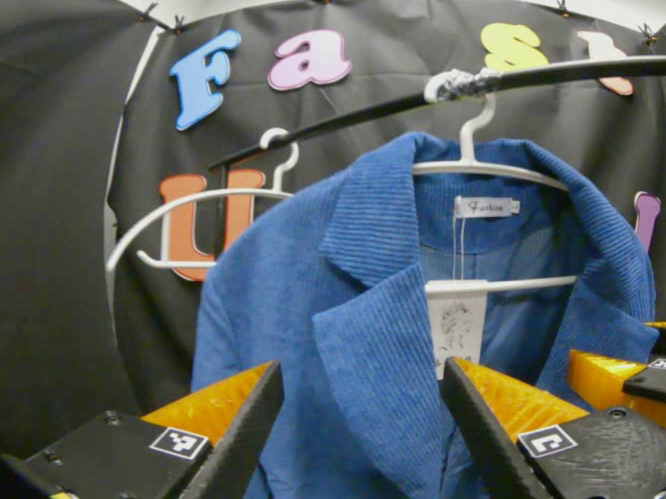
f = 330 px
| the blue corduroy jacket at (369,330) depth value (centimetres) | 18 |
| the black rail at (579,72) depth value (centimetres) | 13 |
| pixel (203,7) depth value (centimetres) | 111 |
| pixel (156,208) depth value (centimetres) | 73 |
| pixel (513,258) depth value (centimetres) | 21 |
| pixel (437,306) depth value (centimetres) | 21 |
